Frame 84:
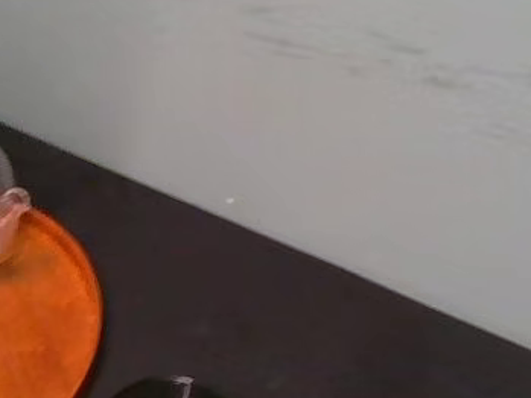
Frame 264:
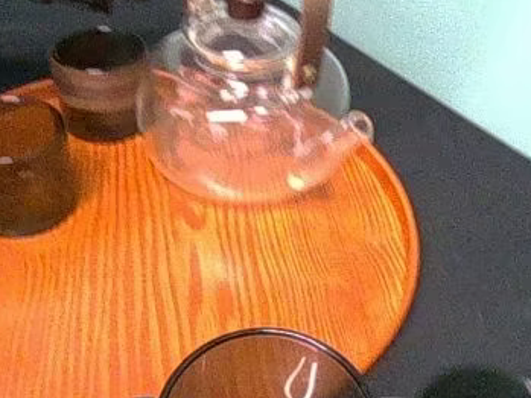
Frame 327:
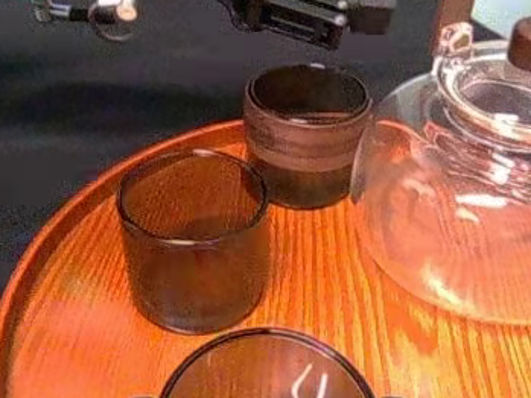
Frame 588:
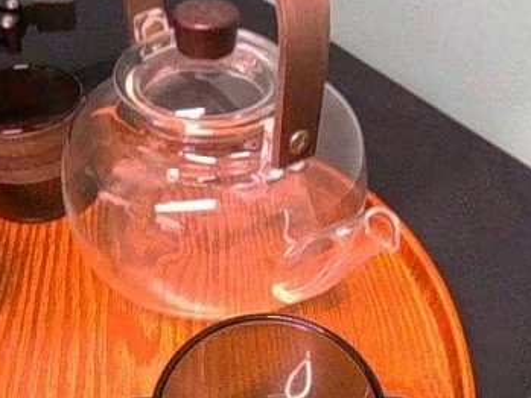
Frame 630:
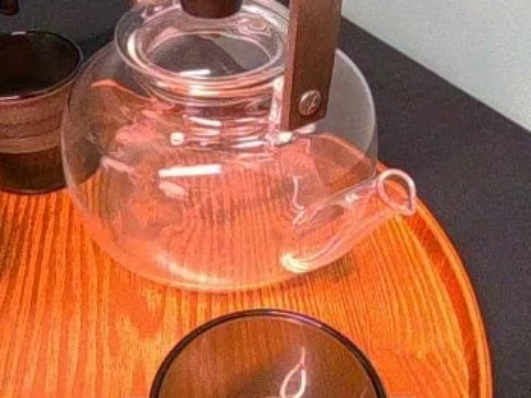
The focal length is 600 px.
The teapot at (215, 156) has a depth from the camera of 23 cm.
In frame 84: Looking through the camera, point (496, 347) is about 43 cm away.
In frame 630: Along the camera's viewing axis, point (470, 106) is 39 cm out.
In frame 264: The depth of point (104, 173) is 41 cm.
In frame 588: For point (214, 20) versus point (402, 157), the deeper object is point (402, 157).
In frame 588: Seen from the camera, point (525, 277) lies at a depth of 31 cm.
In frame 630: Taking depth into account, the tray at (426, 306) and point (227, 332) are 11 cm apart.
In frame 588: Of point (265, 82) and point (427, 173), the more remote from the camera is point (427, 173).
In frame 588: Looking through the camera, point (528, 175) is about 37 cm away.
